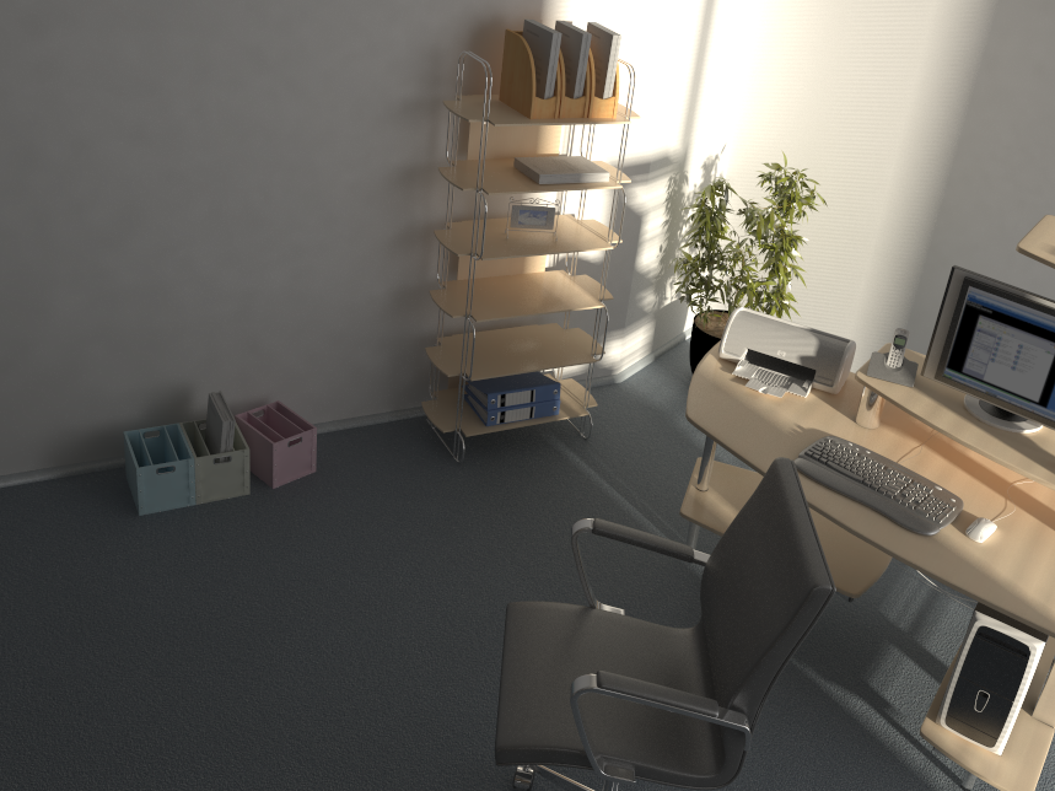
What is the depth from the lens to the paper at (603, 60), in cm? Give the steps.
Edge pixels: (596, 22), (605, 99)
Actual size across the line of sight ≈ 28.5 cm
Size in the image = √((605 − 596)² + (99 − 22)²) = 78 px
Focal length ≈ 1090 px
Depth = focal length × actual size / size in the image = 1090 × 28.5 / 78 = 398.3 cm
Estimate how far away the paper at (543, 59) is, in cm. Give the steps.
Edge pixels: (544, 25), (536, 96)
Actual size across the line of sight ≈ 25.6 cm
Size in the image = √((544 − 536)² + (96 − 25)²) = 71 px
Depth = focal length × actual size / size in the image = 1090 × 25.6 / 71 = 393.0 cm
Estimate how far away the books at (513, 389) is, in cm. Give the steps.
Edge pixels: (471, 397), (559, 383)
Actual size across the line of sight ≈ 36.5 cm
Size in the image = √((559 − 471)² + (397 − 383)²) = 89 px
Depth = focal length × actual size / size in the image = 1090 × 36.5 / 89 = 447.0 cm
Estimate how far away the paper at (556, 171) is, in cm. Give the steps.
Edge pixels: (518, 169), (606, 169)
Actual size across the line of sight ≈ 33.2 cm
Size in the image = 606 − 518 = 88 px
Depth = focal length × actual size / size in the image = 1090 × 33.2 / 88 = 411.2 cm
